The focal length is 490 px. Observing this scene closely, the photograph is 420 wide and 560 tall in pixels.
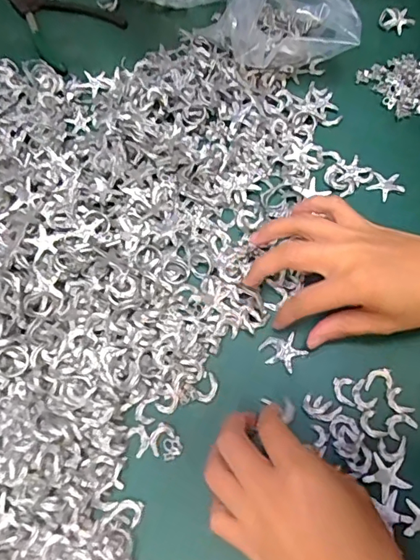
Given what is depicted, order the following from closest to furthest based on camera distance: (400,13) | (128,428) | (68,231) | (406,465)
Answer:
(406,465), (128,428), (68,231), (400,13)

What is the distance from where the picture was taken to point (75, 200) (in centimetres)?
39.0

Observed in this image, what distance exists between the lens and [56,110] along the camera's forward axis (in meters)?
0.460

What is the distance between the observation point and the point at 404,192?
37.3cm

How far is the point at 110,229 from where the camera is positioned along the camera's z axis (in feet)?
1.280

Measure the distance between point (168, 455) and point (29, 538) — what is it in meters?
0.090

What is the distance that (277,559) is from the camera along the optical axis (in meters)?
0.252

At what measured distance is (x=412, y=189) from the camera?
37.4 centimetres

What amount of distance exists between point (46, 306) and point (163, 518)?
16.3cm

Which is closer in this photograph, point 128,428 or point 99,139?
point 128,428

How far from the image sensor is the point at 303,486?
24.7cm

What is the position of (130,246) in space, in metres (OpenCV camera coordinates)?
(-0.059, -0.028, 0.390)

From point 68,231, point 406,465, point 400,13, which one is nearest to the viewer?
point 406,465

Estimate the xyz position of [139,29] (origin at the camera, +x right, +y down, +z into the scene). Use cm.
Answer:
(-6.9, -25.6, 49.2)

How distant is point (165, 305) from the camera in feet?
1.184

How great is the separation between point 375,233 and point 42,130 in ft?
0.993

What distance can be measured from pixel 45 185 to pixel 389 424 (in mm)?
313

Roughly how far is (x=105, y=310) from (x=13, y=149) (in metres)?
0.174

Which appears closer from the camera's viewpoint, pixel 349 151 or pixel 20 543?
pixel 20 543

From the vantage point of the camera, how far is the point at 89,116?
0.451 m

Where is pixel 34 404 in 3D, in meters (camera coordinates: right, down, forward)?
(-0.112, 0.079, 0.345)

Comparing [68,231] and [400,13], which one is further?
[400,13]

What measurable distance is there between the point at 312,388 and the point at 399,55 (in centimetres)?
31.8
